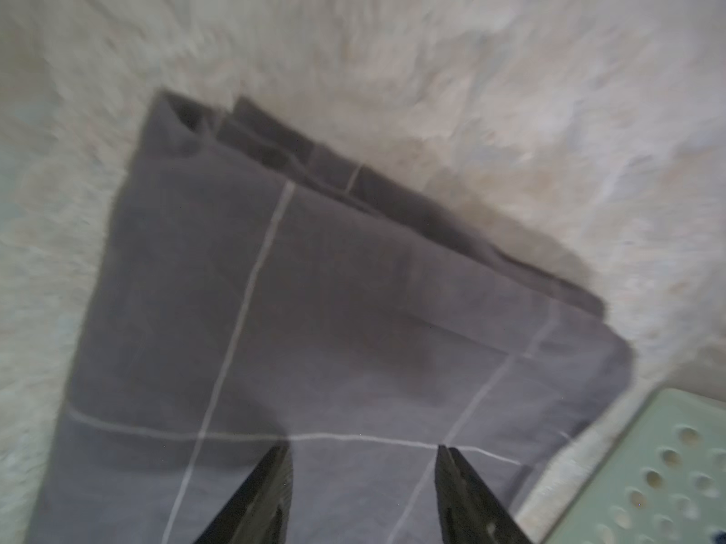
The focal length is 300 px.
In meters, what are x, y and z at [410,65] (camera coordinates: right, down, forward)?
(0.012, -0.050, 0.080)

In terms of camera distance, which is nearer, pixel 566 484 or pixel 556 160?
pixel 556 160

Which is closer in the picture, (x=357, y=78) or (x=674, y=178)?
(x=357, y=78)

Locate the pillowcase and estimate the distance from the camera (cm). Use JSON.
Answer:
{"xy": [319, 307], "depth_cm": 9.4}

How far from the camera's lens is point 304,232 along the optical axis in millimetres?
85

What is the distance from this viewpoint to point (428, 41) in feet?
0.259

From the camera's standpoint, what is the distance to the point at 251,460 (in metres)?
0.107

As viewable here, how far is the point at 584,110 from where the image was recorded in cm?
9.5

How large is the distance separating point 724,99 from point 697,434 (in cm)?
15.1

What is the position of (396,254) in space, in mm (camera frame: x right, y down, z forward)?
(10, -5, 93)

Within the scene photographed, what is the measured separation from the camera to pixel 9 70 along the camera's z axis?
0.063 metres

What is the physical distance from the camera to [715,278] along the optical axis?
14.5cm

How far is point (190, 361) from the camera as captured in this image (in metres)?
0.090

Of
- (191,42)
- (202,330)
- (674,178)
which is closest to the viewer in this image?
(191,42)

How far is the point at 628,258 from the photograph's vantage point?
12.4 centimetres

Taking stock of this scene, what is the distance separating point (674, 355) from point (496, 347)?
5.11 inches

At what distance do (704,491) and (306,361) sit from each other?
0.682ft
